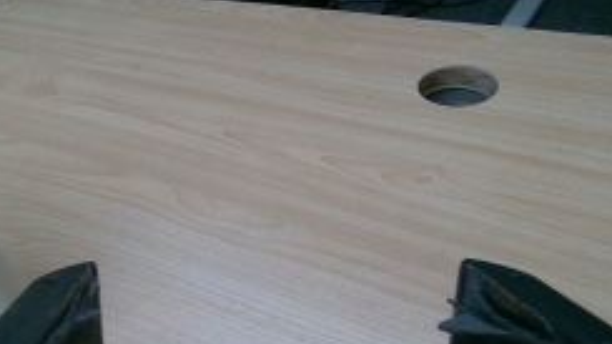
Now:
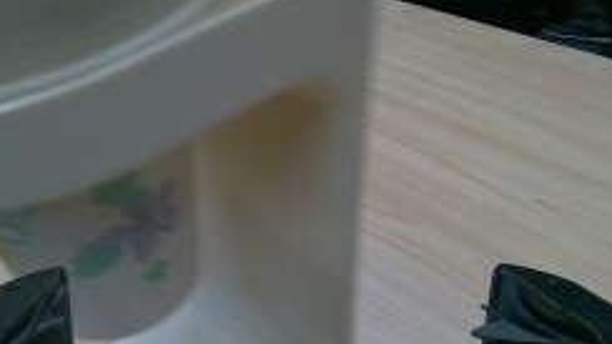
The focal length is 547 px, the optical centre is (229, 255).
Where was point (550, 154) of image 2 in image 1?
[240, 94]
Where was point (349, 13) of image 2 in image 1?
out of view
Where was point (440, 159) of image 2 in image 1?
[152, 119]
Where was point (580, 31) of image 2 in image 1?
out of view
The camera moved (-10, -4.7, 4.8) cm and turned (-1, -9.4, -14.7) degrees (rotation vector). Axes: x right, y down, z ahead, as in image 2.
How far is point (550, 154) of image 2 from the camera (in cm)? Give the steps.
Same point in image 1: (240, 94)
Lens distortion: small
Without the rotation = (240, 94) rotated by (1, 9.4, 14.7) degrees = (374, 100)
Disparity in x = 374 − 550 = -176 px
Pixels from centre = 374 − 229 = 145 px
Depth = (focal length × move right − pixels from centre × move ahead) / disparity = (547 × (-10) − 145 × 4.8) / (-176) = (-5470 − 696) / (-176) = -6166 / (-176) = 35.0 cm
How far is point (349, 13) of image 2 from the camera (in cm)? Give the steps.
Same point in image 1: out of view, so can't triangulate
Estimated depth ≈ 10.8 cm
